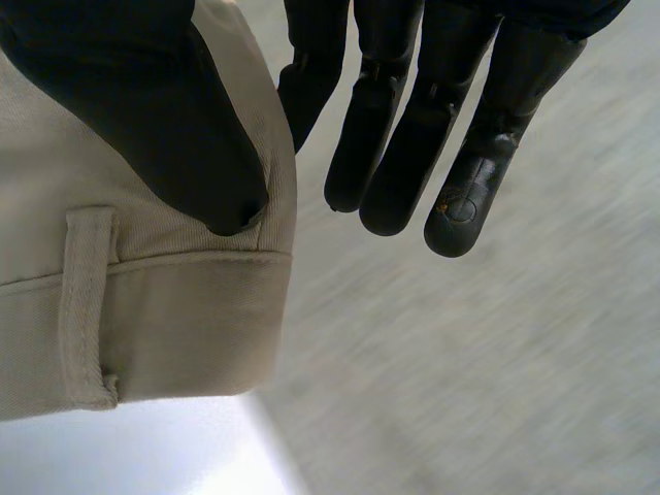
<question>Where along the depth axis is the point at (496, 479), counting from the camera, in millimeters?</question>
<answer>487 millimeters</answer>
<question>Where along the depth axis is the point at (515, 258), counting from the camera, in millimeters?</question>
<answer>508 millimeters</answer>
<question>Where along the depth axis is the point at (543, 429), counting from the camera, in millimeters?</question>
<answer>477 millimeters</answer>
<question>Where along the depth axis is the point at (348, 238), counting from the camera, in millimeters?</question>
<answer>580 millimeters</answer>
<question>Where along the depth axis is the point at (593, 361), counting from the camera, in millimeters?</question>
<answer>469 millimeters</answer>
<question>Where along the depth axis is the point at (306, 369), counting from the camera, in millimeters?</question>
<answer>578 millimeters</answer>
